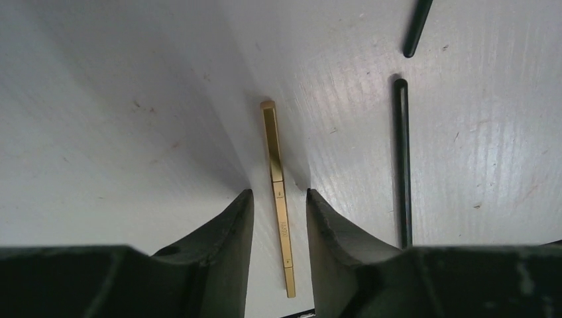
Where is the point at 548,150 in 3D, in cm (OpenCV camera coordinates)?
(14.5, -0.5, 15.4)

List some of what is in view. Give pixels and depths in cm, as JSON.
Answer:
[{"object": "white table", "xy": [132, 132], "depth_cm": 12.3}, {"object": "thin black pencil", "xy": [401, 165], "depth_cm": 14.7}, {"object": "slim gold pencil", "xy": [274, 152], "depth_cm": 13.4}]

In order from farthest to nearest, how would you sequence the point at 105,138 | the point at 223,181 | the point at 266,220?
the point at 266,220
the point at 223,181
the point at 105,138

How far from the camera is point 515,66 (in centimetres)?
12.2

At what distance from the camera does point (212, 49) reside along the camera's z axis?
0.106m

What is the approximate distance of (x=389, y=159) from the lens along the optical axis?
0.147 meters

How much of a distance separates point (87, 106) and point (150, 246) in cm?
9.1

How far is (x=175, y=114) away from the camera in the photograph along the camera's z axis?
12.0 centimetres

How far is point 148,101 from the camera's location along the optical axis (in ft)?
0.379

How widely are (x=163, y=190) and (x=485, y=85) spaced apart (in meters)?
0.160

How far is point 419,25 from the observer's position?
10.6cm

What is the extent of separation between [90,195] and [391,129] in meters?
0.152

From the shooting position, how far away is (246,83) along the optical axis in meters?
0.115

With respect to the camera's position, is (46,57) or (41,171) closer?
(46,57)

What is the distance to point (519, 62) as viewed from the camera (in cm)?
12.1

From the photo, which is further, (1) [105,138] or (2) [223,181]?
(2) [223,181]

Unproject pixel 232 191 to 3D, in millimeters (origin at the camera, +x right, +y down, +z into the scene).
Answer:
(-26, 16, 149)
